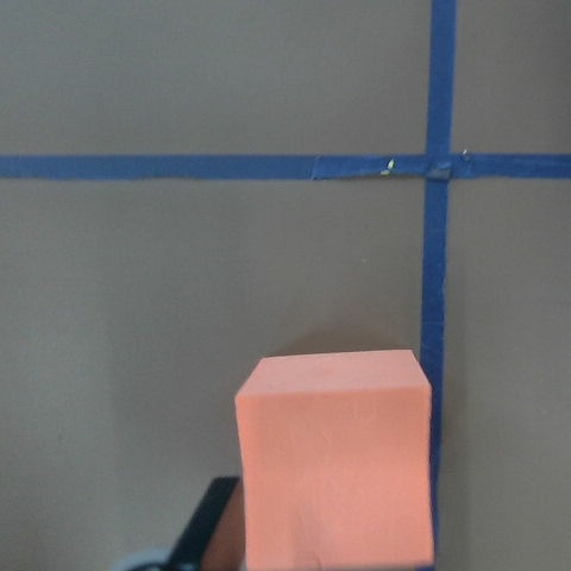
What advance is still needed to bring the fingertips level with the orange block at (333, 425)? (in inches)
0.4 inches
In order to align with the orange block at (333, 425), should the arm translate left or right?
left
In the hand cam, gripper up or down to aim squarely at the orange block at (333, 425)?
up
